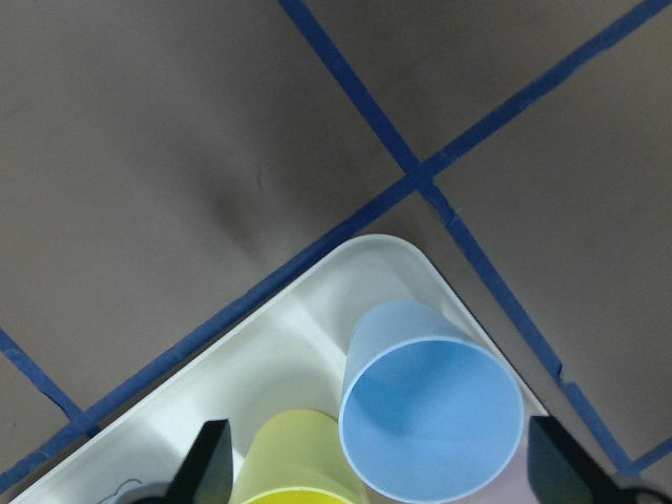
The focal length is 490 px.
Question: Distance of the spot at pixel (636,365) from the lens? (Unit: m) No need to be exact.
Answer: 0.31 metres

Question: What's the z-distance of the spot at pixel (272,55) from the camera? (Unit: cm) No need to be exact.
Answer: 25 centimetres

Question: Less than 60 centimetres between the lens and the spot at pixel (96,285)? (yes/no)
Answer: yes

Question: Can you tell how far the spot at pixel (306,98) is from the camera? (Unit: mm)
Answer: 261 millimetres

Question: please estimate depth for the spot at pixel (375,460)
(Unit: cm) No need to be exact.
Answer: 23 centimetres

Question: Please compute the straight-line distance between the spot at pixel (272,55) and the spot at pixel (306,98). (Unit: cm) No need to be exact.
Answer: 3 centimetres

